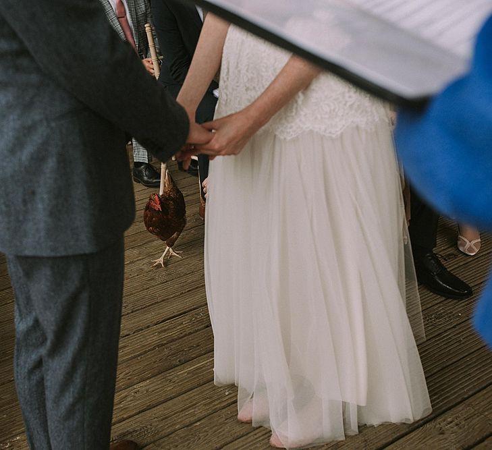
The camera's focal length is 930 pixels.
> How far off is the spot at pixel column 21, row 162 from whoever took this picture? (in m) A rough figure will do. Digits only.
2.2
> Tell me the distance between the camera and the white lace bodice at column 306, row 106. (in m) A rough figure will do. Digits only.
2.6
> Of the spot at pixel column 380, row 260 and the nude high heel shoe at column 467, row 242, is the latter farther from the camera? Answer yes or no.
Yes
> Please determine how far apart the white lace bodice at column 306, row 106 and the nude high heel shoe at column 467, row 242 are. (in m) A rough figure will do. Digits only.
1.6
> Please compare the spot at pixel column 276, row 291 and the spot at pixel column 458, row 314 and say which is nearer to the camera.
spot at pixel column 276, row 291
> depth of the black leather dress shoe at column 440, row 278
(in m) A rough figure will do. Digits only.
3.6
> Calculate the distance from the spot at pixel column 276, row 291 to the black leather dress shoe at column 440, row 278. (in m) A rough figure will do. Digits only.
1.1
